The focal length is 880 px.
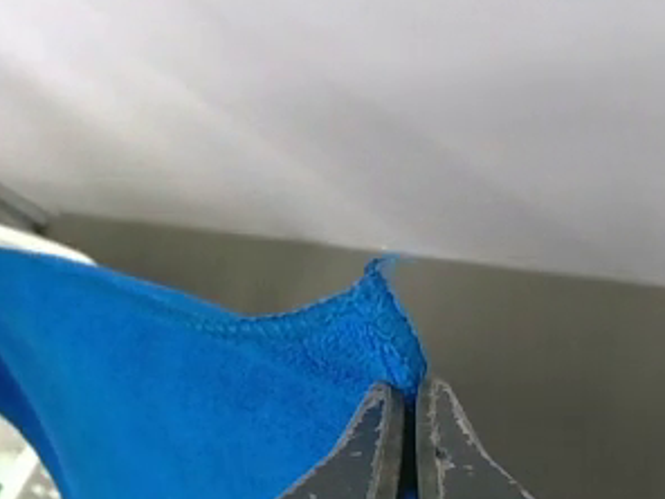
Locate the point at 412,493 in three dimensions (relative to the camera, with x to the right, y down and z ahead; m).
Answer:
(0.009, 0.028, 0.100)

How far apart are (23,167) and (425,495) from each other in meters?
0.663

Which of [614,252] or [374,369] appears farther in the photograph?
[614,252]

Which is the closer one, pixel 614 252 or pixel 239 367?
pixel 239 367

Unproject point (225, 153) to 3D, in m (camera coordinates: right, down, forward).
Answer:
(-0.057, -0.052, 0.495)

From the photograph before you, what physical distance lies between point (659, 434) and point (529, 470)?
0.208ft

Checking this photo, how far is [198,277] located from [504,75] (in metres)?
0.360

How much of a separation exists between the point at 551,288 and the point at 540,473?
0.319 ft

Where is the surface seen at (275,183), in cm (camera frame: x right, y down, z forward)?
(-3.1, -3.7, 50.6)

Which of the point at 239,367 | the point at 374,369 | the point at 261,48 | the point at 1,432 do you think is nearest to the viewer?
the point at 374,369

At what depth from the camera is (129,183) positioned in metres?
0.629

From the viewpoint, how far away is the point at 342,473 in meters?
0.101

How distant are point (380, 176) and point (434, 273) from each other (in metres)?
0.085

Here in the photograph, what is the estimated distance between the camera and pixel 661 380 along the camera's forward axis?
14.94 inches

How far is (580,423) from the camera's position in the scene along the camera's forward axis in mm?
393

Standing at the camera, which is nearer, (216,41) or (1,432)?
(216,41)

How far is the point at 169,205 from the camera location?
632 mm

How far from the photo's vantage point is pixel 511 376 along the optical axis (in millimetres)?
429

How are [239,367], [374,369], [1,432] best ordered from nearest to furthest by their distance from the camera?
1. [374,369]
2. [239,367]
3. [1,432]

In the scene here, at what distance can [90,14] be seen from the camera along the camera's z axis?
0.410 metres

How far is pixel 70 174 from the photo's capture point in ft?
2.195

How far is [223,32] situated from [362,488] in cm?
30.0

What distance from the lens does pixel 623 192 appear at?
0.344m
